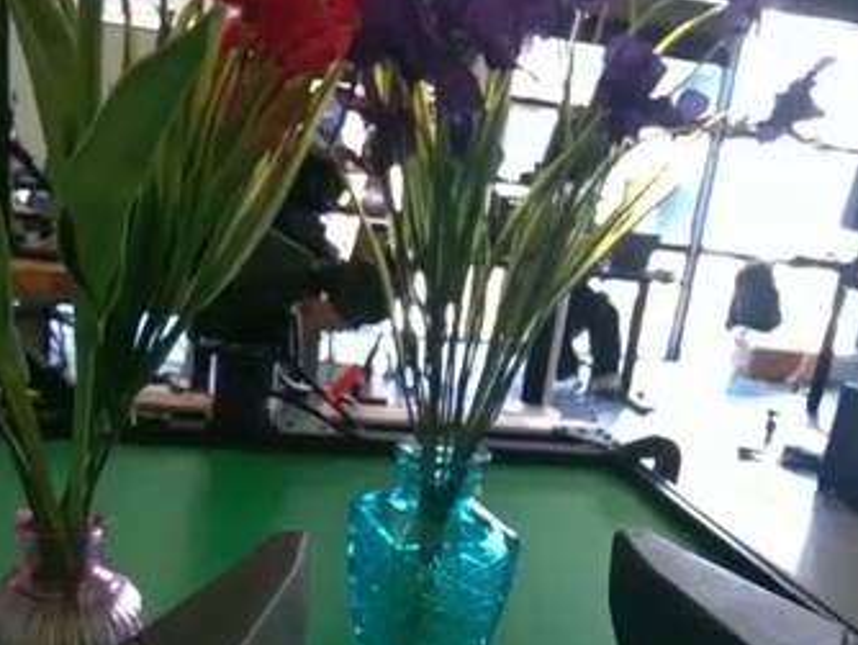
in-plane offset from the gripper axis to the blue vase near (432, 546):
0.4cm to the right, then 12.7cm down.
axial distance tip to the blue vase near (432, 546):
24.7cm.
